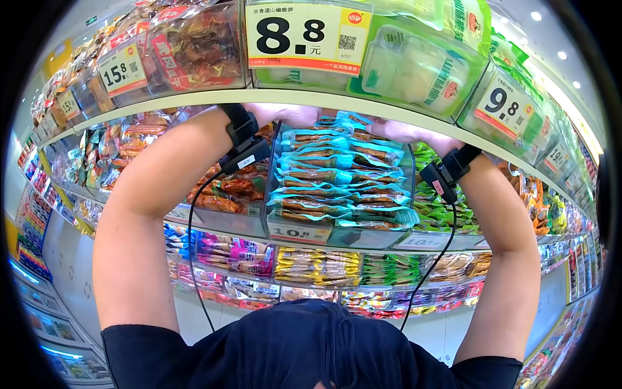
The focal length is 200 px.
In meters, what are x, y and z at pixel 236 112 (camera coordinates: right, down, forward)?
(-0.077, -0.093, 0.189)

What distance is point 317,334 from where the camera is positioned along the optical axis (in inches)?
8.34

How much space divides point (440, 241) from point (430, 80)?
0.887 ft

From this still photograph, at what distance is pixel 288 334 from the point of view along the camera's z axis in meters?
0.201

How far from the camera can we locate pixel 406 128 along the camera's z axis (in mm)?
243

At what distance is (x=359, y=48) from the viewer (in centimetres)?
11.3

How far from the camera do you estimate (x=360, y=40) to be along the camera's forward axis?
0.106 m

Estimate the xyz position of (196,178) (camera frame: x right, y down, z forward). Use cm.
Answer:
(-12.1, -2.3, 19.1)

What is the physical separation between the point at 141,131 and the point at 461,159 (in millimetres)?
568

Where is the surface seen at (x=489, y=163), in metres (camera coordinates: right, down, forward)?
(0.219, -0.044, 0.164)

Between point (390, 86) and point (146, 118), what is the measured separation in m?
0.506

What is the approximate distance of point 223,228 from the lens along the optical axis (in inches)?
12.79

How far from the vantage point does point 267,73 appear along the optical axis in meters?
0.147

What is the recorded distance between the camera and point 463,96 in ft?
0.414

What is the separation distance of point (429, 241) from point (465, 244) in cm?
13.0

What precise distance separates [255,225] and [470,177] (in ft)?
1.072

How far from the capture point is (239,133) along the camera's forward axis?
0.200 meters
